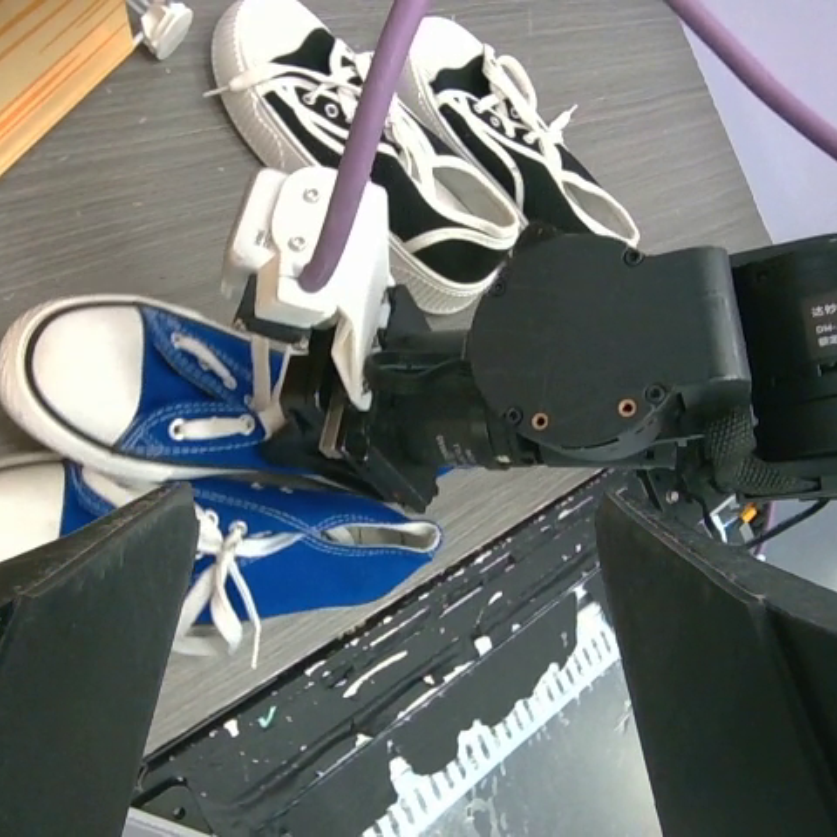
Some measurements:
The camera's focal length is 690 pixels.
<question>Please find the distance between the shoe at <286, 77> and the gripper's fingertips.
(A) 59.4 cm
(B) 37.2 cm
(C) 95.0 cm</question>
<answer>B</answer>
